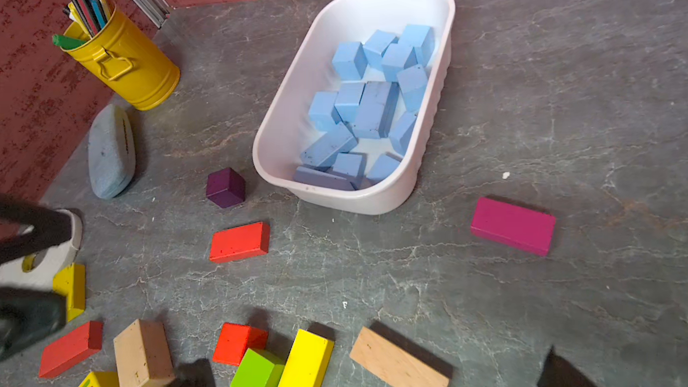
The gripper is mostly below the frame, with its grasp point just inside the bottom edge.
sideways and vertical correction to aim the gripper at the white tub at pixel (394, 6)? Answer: Right 2.1 centimeters and up 9.2 centimeters.
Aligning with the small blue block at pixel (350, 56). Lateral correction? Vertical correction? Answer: Left 2.9 centimeters and up 4.3 centimeters.
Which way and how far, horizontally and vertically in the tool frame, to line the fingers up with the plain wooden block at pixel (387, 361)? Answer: Right 0.9 centimeters and down 13.3 centimeters.
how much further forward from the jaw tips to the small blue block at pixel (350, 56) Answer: 35.8 centimeters.
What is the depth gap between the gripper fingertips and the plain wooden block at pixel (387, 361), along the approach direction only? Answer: 11.1 centimeters.
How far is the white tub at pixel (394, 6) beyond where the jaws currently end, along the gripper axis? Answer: 37.2 centimeters.
